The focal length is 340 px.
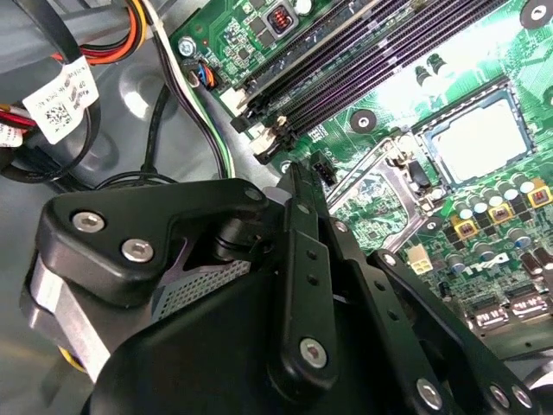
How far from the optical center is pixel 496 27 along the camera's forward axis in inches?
5.25

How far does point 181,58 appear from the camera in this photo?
0.15 m

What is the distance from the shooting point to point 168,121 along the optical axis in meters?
0.18

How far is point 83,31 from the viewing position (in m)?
0.10

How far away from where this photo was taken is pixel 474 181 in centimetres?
16.9

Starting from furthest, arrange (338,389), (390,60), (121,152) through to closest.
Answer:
(121,152) → (390,60) → (338,389)

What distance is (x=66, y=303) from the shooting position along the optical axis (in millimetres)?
70

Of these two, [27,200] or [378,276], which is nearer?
[378,276]

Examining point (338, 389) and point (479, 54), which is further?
point (479, 54)

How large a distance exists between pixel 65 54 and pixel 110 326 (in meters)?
0.07

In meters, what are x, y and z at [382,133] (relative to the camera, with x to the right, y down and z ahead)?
(0.051, -0.034, 0.163)

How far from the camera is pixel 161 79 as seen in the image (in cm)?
16.8

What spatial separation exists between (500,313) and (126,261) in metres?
0.24

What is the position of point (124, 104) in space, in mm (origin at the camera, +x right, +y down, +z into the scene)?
(-78, -53, 176)

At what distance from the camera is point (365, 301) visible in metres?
0.09

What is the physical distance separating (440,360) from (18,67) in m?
0.13

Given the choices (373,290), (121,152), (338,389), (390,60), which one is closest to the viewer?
(338,389)

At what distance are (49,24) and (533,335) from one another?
10.66 inches

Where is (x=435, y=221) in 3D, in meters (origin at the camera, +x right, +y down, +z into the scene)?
(0.089, 0.009, 0.191)

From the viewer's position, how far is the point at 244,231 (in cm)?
11.0

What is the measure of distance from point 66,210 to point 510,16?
0.542ft

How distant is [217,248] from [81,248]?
0.05 m

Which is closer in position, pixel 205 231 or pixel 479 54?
pixel 205 231
